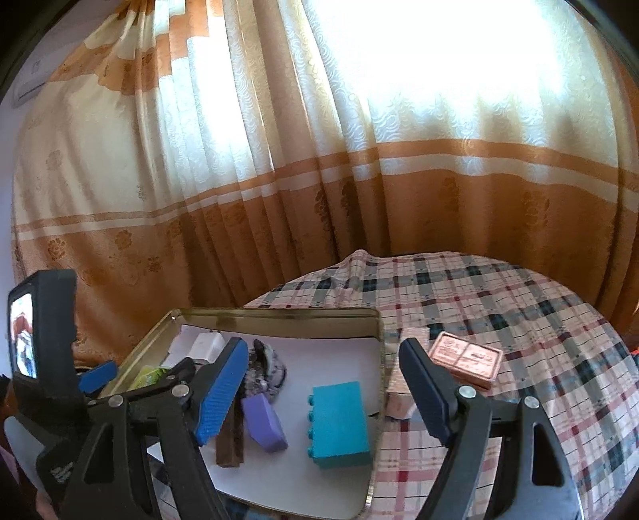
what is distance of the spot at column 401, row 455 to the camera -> ~14.6 centimetres
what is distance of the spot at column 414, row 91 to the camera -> ~36.0 centimetres
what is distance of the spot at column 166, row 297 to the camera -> ~95.5 centimetres
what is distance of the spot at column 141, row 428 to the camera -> ~5.8 centimetres
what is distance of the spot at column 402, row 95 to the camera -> ~36.5 centimetres
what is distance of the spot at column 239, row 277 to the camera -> ~103.0 centimetres
